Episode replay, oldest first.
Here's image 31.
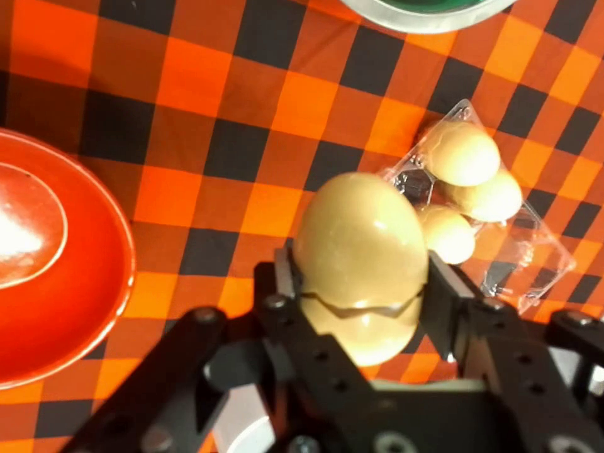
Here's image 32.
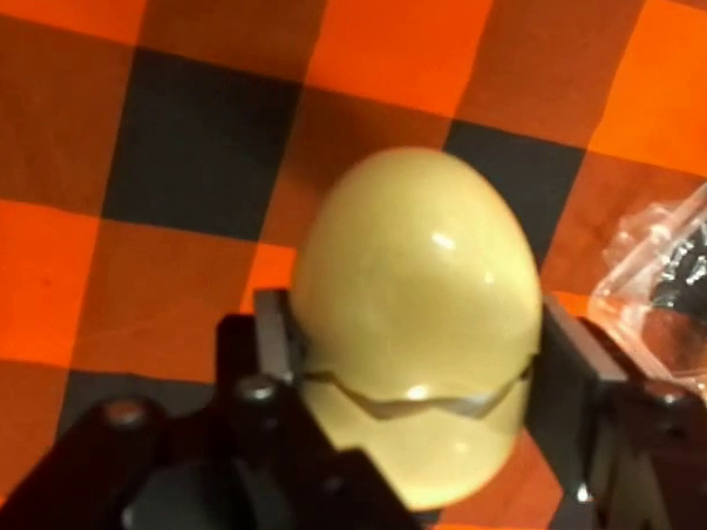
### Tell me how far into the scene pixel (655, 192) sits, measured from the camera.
0.251m

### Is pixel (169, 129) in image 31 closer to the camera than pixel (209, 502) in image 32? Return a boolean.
false

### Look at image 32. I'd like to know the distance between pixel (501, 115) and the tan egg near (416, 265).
0.087m

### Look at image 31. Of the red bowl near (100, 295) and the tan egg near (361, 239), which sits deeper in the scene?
the red bowl

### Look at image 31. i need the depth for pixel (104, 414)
0.084m

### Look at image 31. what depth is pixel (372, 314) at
0.147m

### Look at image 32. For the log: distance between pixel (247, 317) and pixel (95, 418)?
0.047m

